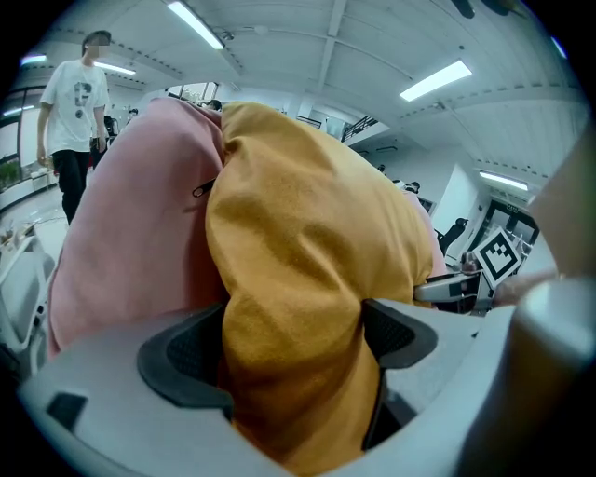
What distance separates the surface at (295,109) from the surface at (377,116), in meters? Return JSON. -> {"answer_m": 1.86}
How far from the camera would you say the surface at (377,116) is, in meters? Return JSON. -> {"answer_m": 2.35}
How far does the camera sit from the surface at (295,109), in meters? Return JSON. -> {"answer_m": 2.40}
